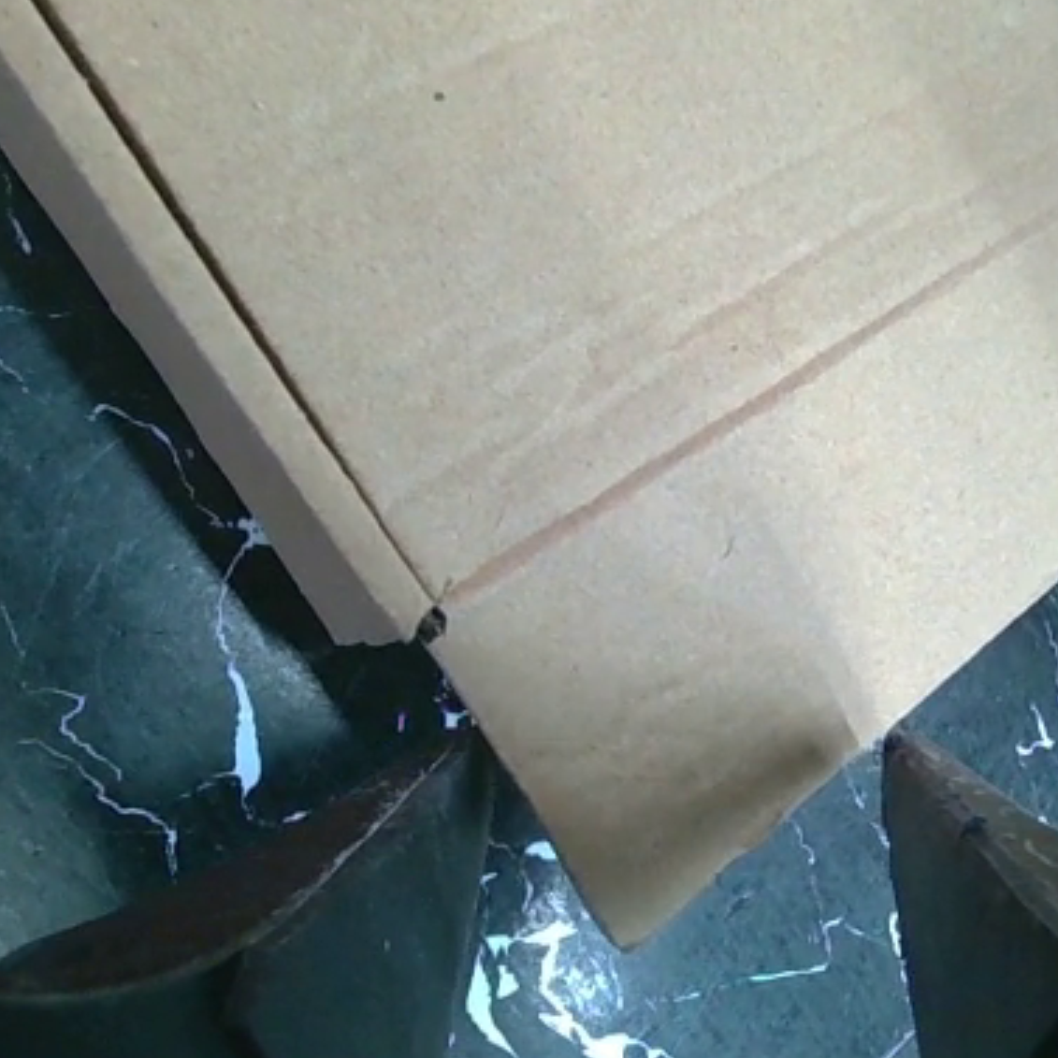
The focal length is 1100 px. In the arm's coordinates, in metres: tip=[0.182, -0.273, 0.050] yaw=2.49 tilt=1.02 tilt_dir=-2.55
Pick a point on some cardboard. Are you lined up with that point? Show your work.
Cardboard: at (674, 324)
Going straight down, the gripper lands at: (680, 758)
Gap right in the picture ≈ -0.008 m
Gap up in the picture ≈ 0.055 m
Picture right, in the arm's axes = (cos(yaw), sin(yaw)) = (cos(2.49), sin(2.49)) = (-0.795, 0.606)
Picture up, in the arm's axes = (-sin(yaw), cos(yaw)) = (-0.606, -0.795)
Move = gap right × picture right + gap up × picture up = -0.008 × (-0.795, 0.606) + 0.055 × (-0.606, -0.795) = (-0.027, -0.049) m
Target = tip + move = (0.182, -0.273) + (-0.027, -0.049) = (0.155, -0.322) m
Length of the move = √((-0.027)² + (-0.049)²) = 0.056 m
Lined up (within 0.02 m)? 0.056 ≥ 0.02, so no
